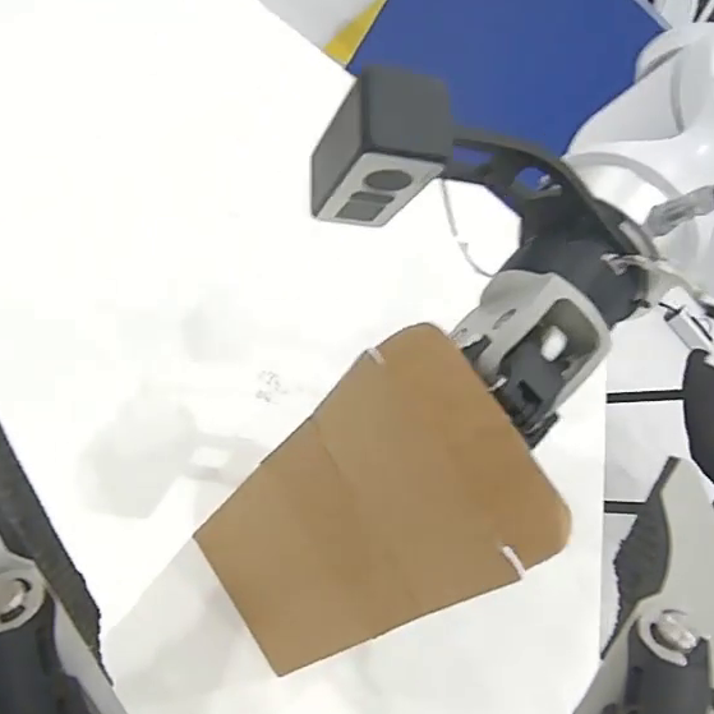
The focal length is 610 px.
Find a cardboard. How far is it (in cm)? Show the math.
Pixel: (387, 512)
Opposite edges: (307, 420), (435, 609)
Span in pixels = √((435 - 307)² + (609 - 420)²) = 228 px
Physical span ≈ 7.5 cm
Distance from the camera = focal length × physical span / span in pixels = 610 × 7.5 / 228 = 20.1 cm
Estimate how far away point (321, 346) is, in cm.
40.6
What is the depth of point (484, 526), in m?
0.171
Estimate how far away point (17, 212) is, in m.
0.327
